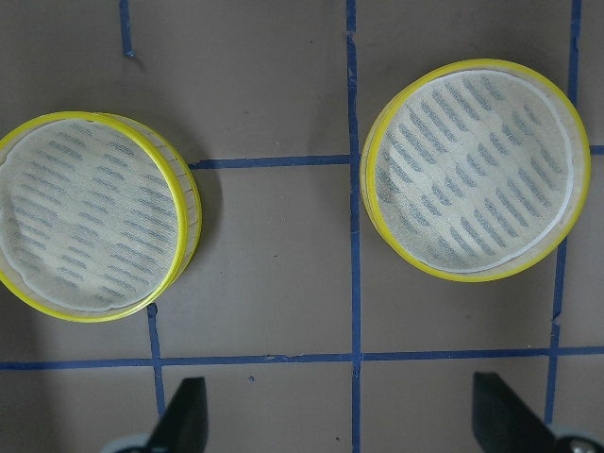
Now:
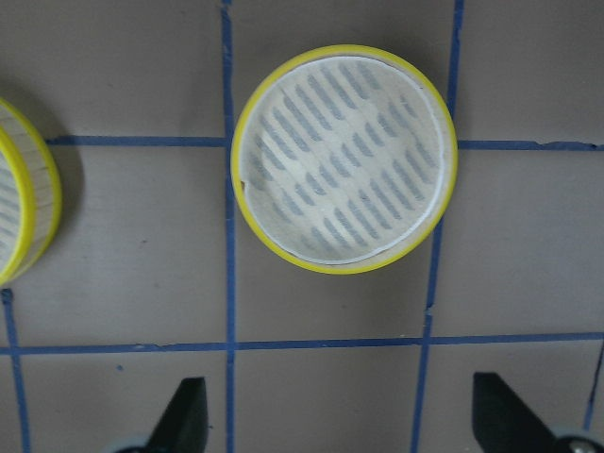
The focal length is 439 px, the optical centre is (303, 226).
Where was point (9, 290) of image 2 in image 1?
[154, 304]
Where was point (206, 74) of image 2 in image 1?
[333, 97]
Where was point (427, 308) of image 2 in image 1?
[555, 317]
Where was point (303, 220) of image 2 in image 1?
[429, 230]
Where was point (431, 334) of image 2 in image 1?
[560, 344]
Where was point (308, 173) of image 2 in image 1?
[434, 184]
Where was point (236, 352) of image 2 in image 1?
[362, 363]
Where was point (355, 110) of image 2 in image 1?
[479, 122]
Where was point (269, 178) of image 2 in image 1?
[396, 191]
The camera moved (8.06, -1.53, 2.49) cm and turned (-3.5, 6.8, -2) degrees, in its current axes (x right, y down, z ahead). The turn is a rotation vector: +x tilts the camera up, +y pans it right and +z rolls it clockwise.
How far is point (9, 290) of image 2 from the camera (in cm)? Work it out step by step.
Same point in image 1: (154, 304)
Lens distortion: small
Corrected for the turn = (154, 304) rotated by (3.5, -6.8, 2) degrees = (92, 273)
Shift in x = 92 - 9 = 83 px
Pixels from centre = 92 - 303 = -211 px
Depth = (focal length × move right - pixels from centre × move ahead) / shift = (439 × 8.06 - (-211) × 2.49) / 83 = (3538.34 - (-525.39)) / 83 = 4063.73 / 83 = 49.0 cm
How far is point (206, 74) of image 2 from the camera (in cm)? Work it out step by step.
Same point in image 1: (333, 97)
Lens distortion: small
Corrected for the turn = (333, 97) rotated by (3.5, -6.8, 2) degrees = (286, 68)
Shift in x = 286 - 206 = 80 px
Pixels from centre = 286 - 303 = -17 px
Depth = (focal length × move right - pixels from centre × move ahead) / shift = (439 × 8.06 - (-17) × 2.49) / 80 = (3538.34 - (-42.33)) / 80 = 3580.67 / 80 = 44.8 cm
